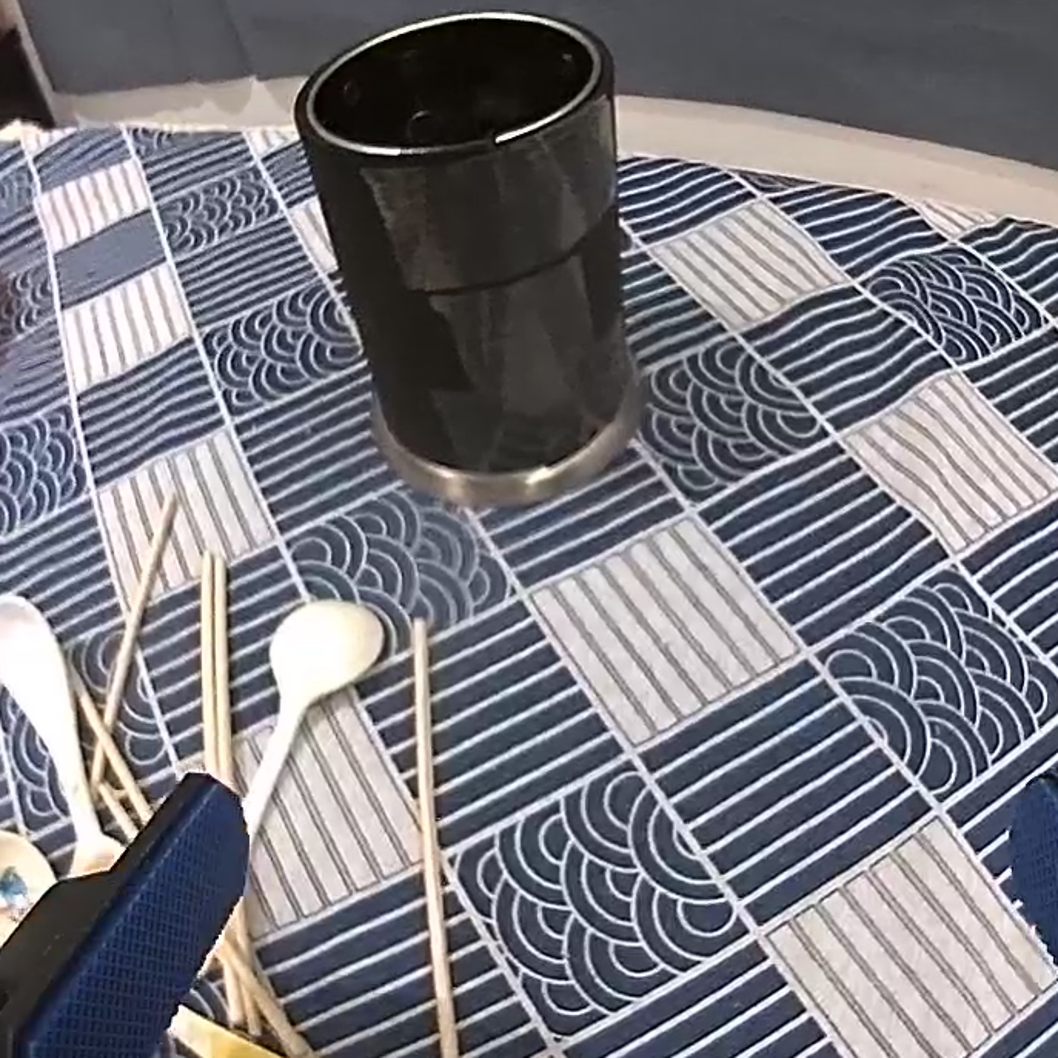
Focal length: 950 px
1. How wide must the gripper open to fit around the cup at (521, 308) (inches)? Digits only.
3.8
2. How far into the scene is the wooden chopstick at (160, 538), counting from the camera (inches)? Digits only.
14.6
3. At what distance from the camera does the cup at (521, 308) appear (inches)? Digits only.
12.1
